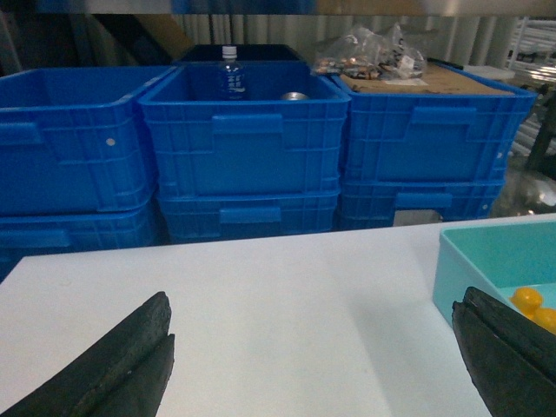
Determine whether point x=195, y=138 or point x=105, y=372 is closer to the camera.
point x=105, y=372
Verify: point x=280, y=289 has smaller depth from the camera than point x=92, y=32. Yes or no?
Yes
depth of point x=297, y=349
Report lengths in inches.
15.2
How much distance separates the camera from point x=135, y=206? Report lengths in inches.
21.1
please estimate depth for point x=69, y=208
Report lengths in inches.
20.7
How much distance lies between point x=105, y=372 and point x=297, y=349, point to point? Report lengths in inches.
13.3
